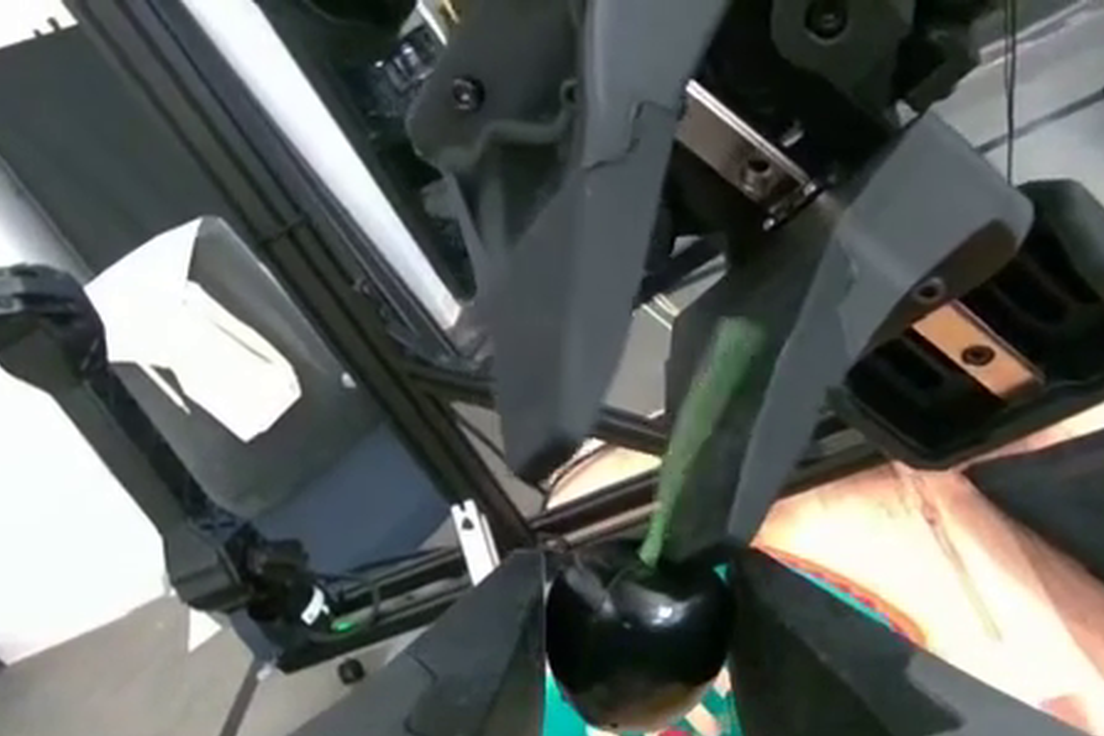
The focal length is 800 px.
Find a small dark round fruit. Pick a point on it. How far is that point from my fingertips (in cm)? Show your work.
Where the fingertips would meet: at (646, 582), depth ≈ 10.9 cm
Small dark round fruit: at (638, 618), depth ≈ 9.6 cm
Ahead = object depth - fingertip depth = 9.6 - 10.9 = -1.3 cm
Right of the fingertips ≈ -0.2 cm
Down from the fingertips ≈ 0.2 cm
Total distance = sqrt(ahead^2 + right^2 + down^2) = sqrt((-1.3)^2 + (-0.2)^2 + 0.2^2) = 1.3 cm
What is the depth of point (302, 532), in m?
1.727
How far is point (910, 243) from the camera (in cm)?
13.1
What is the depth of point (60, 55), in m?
2.730
